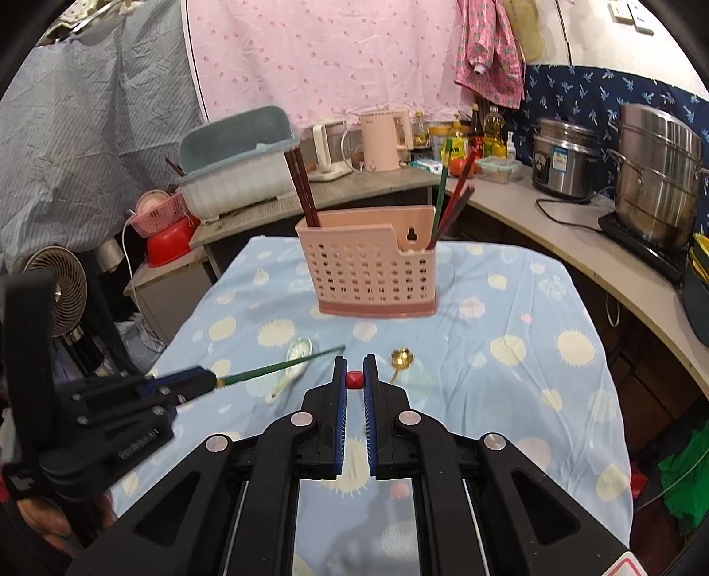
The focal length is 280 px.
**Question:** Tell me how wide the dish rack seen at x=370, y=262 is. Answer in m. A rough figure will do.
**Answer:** 0.18 meters.

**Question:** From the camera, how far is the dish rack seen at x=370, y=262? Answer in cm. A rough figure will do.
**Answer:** 36 centimeters.

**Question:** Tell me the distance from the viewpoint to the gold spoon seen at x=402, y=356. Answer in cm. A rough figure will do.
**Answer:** 34 centimeters.

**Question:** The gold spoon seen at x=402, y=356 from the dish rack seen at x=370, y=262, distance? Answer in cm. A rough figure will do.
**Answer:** 13 centimeters.

